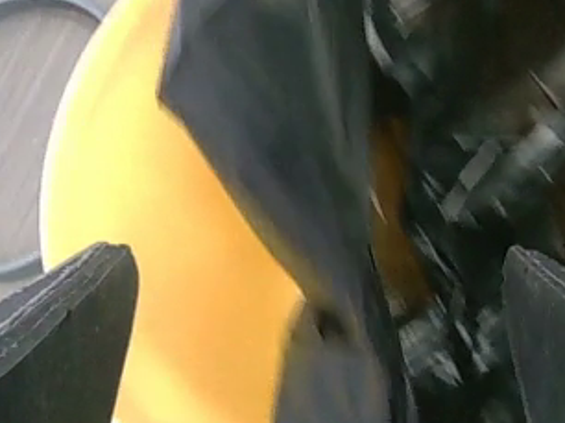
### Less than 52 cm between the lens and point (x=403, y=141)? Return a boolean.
true

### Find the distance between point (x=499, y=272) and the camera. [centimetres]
21.3 cm or so.

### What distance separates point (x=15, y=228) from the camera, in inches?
Approximately 22.8 in.

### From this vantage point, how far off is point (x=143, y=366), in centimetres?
About 27.5 cm from the camera.

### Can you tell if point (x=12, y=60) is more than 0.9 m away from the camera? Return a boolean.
false

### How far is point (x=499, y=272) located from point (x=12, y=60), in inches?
I get 20.9 in.

